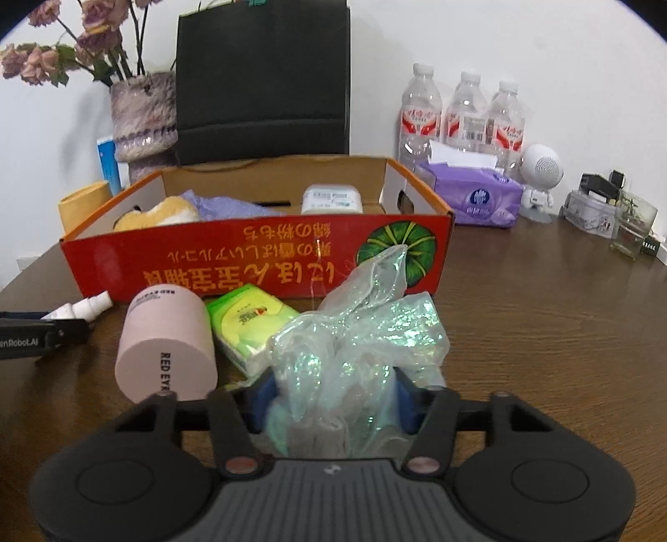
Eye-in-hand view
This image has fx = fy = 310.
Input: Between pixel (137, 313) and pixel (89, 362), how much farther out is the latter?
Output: 0.037 m.
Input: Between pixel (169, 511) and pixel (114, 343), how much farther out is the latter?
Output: 0.157 m.
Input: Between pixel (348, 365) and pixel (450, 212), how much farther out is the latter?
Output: 0.086 m.
